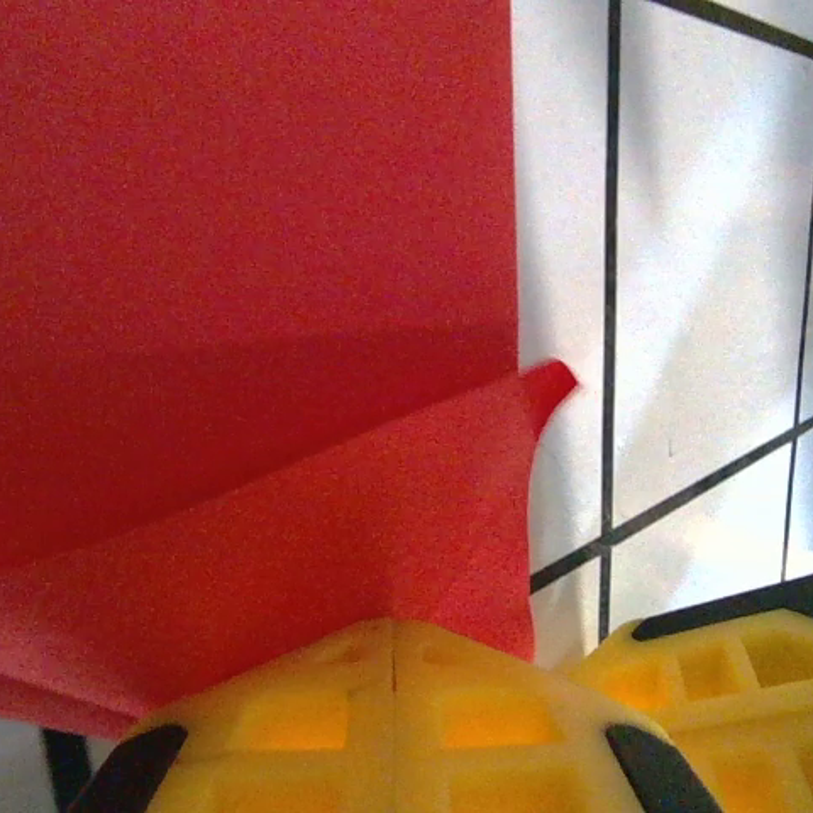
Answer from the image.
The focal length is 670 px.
To be in line with the sheet seen at 176,237, the fingertips should slide 21 mm to the left.
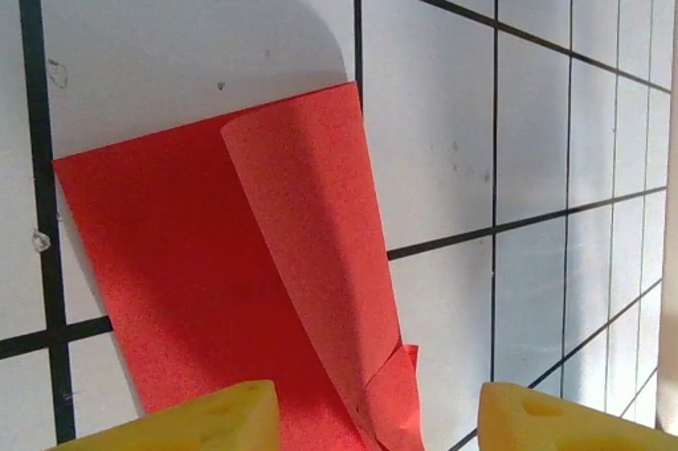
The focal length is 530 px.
To be in line with the sheet seen at 172,279, the fingertips should slide 51 mm to the left.
